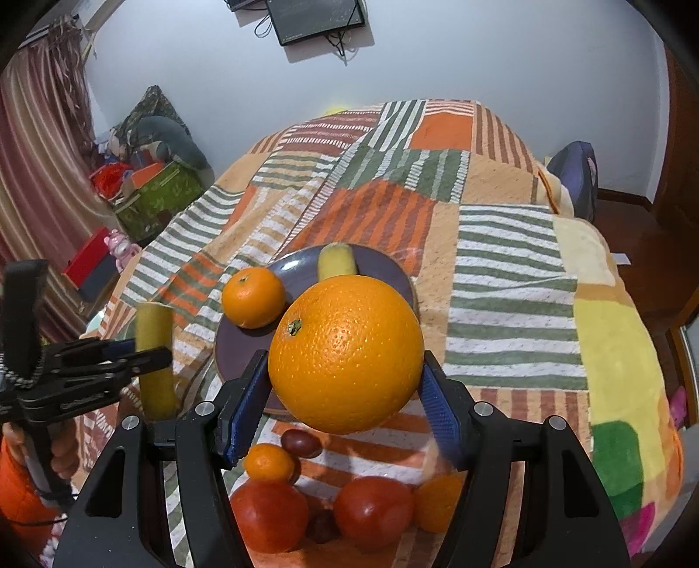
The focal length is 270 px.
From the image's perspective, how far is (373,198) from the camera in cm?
35.7

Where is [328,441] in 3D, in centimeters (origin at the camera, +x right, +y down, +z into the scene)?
(-0.9, 10.6, 16.8)

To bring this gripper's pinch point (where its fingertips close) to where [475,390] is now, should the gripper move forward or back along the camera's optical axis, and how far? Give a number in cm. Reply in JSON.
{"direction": "forward", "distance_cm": 3.5}

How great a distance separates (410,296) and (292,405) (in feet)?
0.497

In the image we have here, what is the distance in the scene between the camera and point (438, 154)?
0.376m

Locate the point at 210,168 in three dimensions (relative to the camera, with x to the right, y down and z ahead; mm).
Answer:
(-835, -772, 1448)

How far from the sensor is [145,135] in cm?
107.5

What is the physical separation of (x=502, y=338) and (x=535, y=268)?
0.093m

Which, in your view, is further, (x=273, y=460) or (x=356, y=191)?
(x=356, y=191)

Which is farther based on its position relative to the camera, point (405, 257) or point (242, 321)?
point (405, 257)

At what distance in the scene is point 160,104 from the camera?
1.037 metres

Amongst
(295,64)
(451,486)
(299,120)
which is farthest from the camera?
(299,120)

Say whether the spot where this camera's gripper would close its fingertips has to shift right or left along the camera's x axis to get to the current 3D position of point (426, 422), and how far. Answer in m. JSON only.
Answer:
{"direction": "right", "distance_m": 0.056}

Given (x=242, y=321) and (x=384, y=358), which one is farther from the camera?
(x=242, y=321)

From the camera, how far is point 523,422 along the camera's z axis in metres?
0.064

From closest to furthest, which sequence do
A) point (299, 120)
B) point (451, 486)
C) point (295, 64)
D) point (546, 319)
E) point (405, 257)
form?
point (451, 486) < point (546, 319) < point (405, 257) < point (295, 64) < point (299, 120)

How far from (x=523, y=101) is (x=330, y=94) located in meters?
0.957

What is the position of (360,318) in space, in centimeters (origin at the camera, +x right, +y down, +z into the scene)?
(0.6, 0.9, 9.0)

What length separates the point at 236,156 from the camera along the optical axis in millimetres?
1377

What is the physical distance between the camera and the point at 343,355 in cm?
8.4

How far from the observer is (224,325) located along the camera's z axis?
0.260 meters

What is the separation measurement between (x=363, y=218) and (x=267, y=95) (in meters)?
1.226

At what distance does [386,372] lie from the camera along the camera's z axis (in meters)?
0.085

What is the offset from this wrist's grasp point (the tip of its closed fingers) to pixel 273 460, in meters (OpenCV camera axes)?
(-0.045, 0.074, 0.016)

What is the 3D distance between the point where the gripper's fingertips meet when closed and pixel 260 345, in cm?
14.0

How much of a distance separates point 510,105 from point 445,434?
145.5 cm

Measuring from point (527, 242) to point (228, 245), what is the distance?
0.399 m
